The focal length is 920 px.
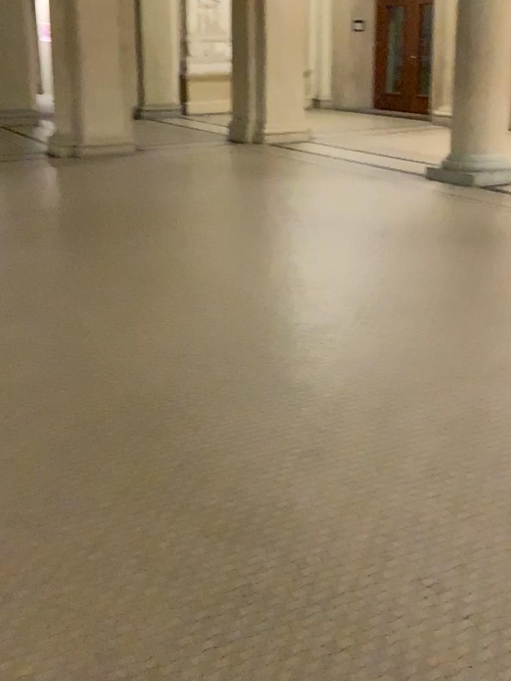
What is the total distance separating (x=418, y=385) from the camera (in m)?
4.05

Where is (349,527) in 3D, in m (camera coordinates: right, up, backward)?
(0.29, -0.58, -2.94)

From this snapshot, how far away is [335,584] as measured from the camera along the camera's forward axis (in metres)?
2.65

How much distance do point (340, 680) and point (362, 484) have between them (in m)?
0.99

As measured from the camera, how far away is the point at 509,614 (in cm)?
252

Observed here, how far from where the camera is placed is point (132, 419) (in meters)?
3.73

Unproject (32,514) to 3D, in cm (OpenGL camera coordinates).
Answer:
(-71, -56, -301)

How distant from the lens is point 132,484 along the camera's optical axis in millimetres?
3202

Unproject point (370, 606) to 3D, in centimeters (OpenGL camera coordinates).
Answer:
(31, -71, -256)

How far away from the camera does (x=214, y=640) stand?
2.42m

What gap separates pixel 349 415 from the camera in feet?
12.3

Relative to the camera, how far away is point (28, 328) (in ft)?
15.9

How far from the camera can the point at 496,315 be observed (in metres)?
4.96
